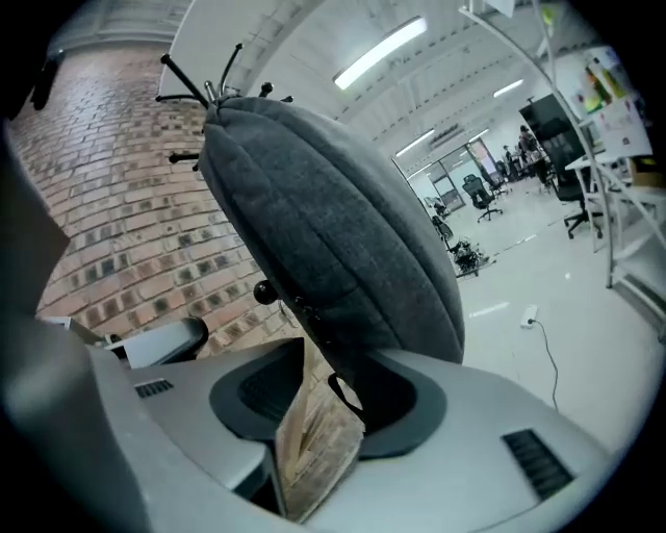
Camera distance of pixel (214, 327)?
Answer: 41.1 centimetres
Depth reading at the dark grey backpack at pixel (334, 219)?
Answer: 9.6 centimetres
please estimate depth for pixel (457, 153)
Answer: 360.4 centimetres
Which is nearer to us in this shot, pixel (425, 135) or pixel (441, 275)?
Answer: Pixel (441, 275)
